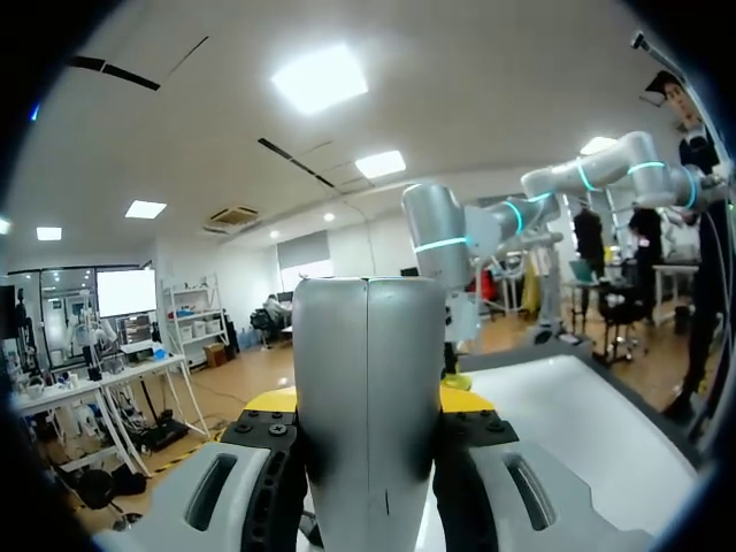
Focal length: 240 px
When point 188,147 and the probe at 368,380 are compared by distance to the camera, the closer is the probe at 368,380.
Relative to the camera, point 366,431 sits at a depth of 7 cm.
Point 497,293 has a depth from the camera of 429 cm.
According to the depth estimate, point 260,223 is 440 cm from the camera.
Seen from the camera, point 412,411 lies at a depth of 7 cm.
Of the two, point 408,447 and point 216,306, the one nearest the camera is point 408,447.
